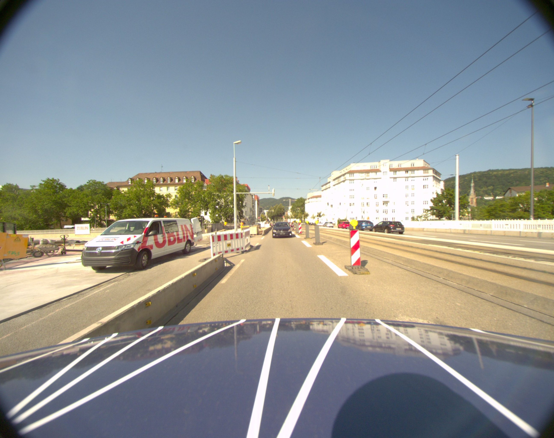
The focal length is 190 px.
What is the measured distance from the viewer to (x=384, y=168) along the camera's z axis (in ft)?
233

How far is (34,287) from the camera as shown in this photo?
5.84 metres

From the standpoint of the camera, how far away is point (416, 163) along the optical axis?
71309 millimetres

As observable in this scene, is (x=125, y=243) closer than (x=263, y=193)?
Yes

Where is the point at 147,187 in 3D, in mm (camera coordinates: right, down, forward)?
(-41328, -10738, 61401)

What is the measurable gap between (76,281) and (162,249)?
8.87 ft

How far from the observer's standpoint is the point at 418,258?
7.13 m

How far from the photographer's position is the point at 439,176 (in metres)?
75.0

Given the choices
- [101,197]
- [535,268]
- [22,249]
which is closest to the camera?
[535,268]

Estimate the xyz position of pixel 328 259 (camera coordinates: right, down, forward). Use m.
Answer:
(2.05, 1.56, 7.91)

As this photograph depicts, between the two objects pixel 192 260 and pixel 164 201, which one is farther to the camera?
pixel 164 201

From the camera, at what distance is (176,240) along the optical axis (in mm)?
9486

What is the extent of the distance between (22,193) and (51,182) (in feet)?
51.2

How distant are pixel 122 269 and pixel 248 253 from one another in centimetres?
531

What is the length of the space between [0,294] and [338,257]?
10653 mm

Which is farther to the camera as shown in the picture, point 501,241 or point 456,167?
point 456,167

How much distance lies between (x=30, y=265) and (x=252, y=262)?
1083 cm

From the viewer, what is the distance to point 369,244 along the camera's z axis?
36.9 ft

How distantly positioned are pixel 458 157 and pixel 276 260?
2994 centimetres

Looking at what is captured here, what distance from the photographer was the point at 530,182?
57.9 ft

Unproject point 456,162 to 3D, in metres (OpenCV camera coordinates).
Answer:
(22.82, -7.49, 24.84)

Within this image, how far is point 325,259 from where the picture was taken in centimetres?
803

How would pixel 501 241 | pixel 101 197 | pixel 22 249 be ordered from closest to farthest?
pixel 22 249, pixel 501 241, pixel 101 197
